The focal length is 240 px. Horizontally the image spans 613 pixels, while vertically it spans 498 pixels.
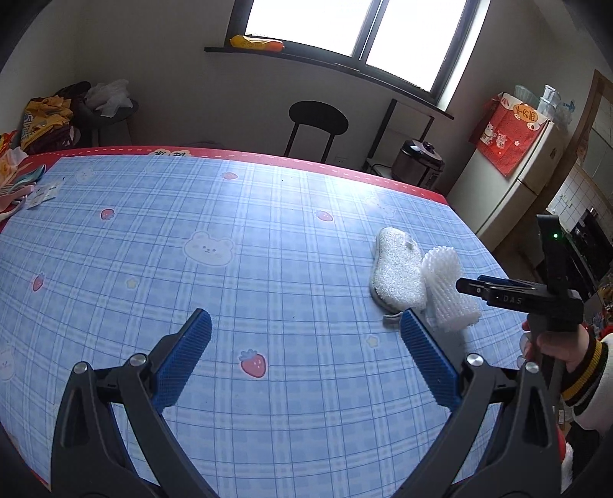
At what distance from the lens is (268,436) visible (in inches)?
6.19

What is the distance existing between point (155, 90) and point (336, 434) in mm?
1346

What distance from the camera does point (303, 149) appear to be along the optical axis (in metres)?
1.312

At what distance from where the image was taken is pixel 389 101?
1140 millimetres

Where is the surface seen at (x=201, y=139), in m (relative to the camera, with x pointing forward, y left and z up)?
(1.078, 0.561, 0.568)

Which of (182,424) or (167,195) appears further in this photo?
(167,195)

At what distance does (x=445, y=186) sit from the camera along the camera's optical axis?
5.738ft

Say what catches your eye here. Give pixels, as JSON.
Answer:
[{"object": "net", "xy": [446, 291]}]

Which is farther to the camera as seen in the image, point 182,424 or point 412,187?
point 412,187

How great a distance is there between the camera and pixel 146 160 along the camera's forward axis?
37.1 centimetres

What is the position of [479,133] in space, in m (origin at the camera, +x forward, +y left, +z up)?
(1.267, -1.298, 0.845)

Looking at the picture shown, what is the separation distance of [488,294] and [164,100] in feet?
4.389

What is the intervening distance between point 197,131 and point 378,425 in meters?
1.323

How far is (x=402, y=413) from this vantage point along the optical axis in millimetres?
195

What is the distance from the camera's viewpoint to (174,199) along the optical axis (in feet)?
1.051

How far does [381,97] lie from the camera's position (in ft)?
3.644

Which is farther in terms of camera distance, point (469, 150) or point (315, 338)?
point (469, 150)

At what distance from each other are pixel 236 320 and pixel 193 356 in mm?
149
